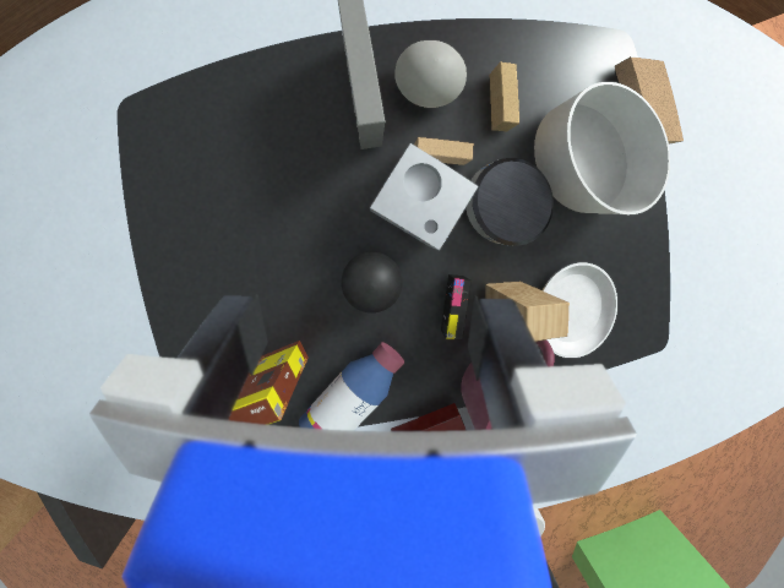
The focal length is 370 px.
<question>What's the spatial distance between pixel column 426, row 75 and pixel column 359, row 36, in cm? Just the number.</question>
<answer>6.8</answer>
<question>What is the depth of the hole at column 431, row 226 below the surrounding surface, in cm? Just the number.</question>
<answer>0.9</answer>
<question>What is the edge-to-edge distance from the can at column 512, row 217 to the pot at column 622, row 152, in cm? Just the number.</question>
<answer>0.9</answer>
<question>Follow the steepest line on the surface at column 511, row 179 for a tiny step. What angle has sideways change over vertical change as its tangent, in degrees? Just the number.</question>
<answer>90</answer>
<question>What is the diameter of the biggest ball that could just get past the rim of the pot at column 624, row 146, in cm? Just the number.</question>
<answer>12.5</answer>
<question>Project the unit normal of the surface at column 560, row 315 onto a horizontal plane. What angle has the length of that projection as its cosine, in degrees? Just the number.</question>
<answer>90</answer>
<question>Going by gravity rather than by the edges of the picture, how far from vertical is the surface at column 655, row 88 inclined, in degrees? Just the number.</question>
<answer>90</answer>
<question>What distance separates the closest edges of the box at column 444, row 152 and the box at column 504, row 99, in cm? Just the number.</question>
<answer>3.8</answer>
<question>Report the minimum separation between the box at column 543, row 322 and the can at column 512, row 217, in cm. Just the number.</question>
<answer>4.0</answer>
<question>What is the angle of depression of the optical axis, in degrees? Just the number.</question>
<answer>79</answer>
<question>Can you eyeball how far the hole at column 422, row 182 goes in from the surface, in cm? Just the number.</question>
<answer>1.3</answer>
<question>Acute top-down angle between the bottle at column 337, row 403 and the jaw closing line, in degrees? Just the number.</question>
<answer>49</answer>
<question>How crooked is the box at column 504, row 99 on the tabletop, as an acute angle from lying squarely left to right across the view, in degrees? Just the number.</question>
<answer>90</answer>
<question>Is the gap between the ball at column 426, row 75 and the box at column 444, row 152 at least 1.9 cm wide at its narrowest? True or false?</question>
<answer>True</answer>
